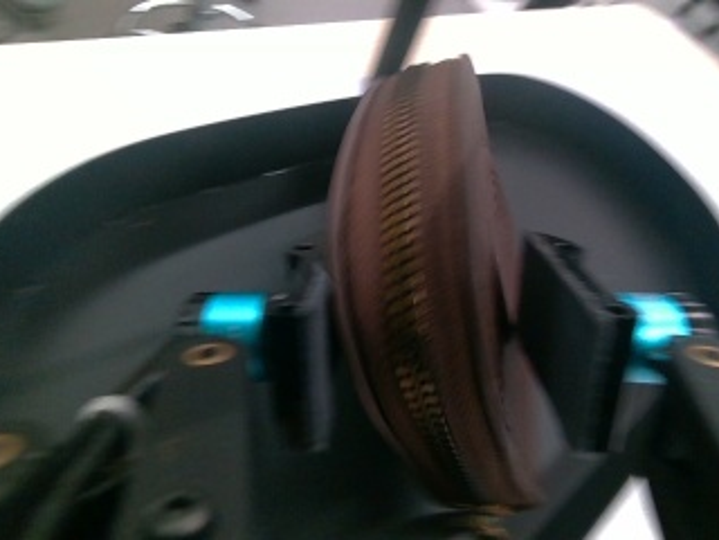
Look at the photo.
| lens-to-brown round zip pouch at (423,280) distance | 84 millimeters |
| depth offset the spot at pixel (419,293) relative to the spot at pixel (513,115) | -156 millimeters |
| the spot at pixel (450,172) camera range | 86 millimeters |
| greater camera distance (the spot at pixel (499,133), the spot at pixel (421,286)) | the spot at pixel (499,133) |
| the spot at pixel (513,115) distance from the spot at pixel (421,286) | 188 millimeters |
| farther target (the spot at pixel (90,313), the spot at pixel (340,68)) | the spot at pixel (340,68) |
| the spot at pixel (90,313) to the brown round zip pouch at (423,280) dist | 104 millimeters |
